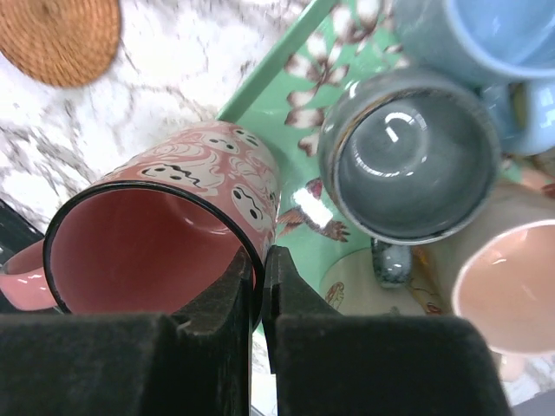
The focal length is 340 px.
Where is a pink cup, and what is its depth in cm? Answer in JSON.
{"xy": [147, 237], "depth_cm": 18.1}
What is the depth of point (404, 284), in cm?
20.6
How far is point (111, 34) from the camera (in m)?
0.24
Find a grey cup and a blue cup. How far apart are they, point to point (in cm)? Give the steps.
Grey cup: pixel (409, 153), depth: about 24.2 cm
Blue cup: pixel (492, 43), depth: about 21.2 cm
Difference in the image plane: about 7.7 cm
Depth difference = 24.2 - 21.2 = 3.0 cm
Total distance = sqrt(difference in the image plane^2 + depth difference^2) = sqrt(7.7^2 + 3.0^2) = 8.3 cm
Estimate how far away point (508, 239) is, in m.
0.25
